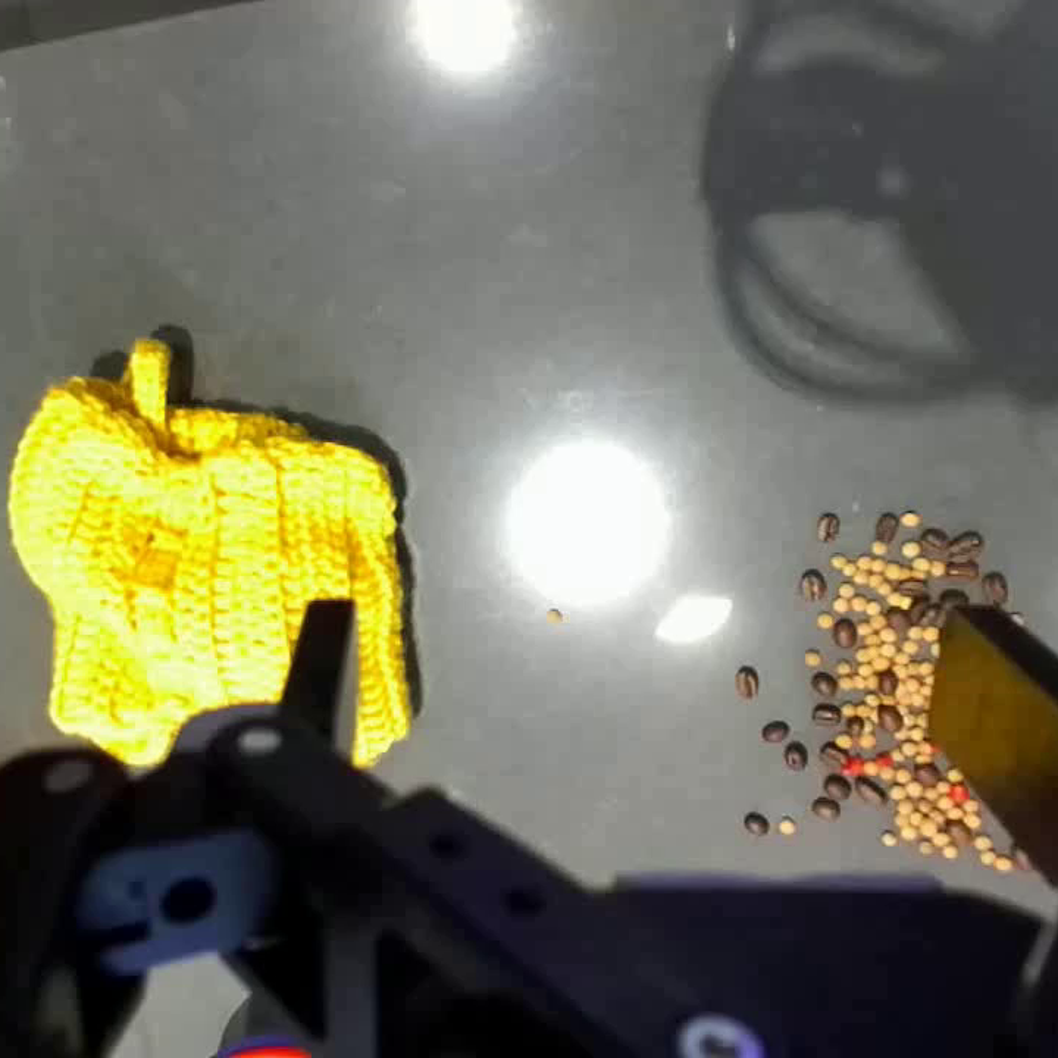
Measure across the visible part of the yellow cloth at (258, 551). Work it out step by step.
Real size ≈ 15.4 cm
Opposite edges: (26, 566), (394, 543)
Apparent size = √((394 − 26)² + (566 − 543)²) = 369 px
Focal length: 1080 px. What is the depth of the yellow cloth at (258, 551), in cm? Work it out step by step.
Depth = focal length × real size ÷ apparent size = 1080 × 15.4 ÷ 369 = 45.1 cm
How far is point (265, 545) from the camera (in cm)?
42.6
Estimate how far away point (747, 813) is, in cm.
44.1
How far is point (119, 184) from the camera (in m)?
0.456
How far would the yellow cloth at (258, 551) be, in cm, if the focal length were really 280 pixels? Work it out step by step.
Depth = focal length × real size ÷ apparent size = 280 × 15.4 ÷ 369 = 11.7 cm
